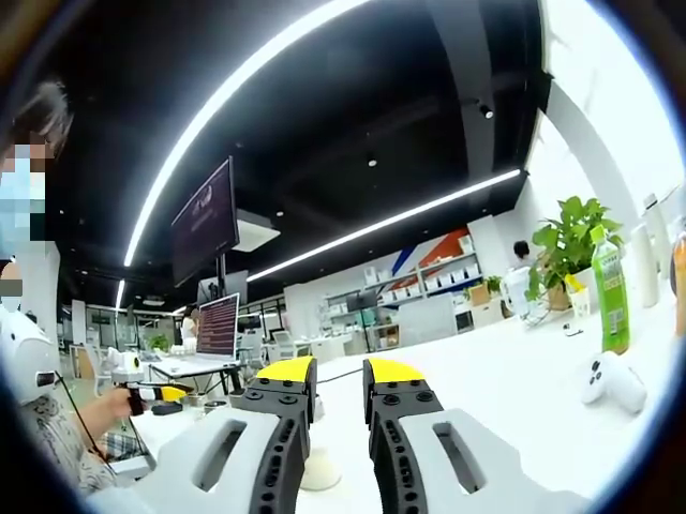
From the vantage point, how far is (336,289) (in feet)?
19.093

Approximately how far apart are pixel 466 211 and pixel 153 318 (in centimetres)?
833.9

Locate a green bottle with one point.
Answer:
(608, 297)

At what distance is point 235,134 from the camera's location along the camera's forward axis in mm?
1945

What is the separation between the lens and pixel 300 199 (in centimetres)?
329.6

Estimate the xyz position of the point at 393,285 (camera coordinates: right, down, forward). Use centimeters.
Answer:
(134.3, 76.0, 557.6)

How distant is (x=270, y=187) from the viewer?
114.27 inches

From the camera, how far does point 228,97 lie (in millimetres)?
1177

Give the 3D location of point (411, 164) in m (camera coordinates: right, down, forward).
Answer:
(1.011, -1.316, 2.953)

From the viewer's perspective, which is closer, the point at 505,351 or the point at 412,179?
the point at 505,351

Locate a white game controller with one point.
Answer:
[609,382]

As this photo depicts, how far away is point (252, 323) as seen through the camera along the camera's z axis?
458.3cm

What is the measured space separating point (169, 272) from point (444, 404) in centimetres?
570.2

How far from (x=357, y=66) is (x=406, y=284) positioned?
4823 millimetres

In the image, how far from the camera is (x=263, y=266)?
513.1 centimetres

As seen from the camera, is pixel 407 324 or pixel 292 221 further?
pixel 292 221

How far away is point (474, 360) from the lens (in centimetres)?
49.9

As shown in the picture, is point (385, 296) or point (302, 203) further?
point (385, 296)

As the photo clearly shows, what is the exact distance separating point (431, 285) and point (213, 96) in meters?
5.258
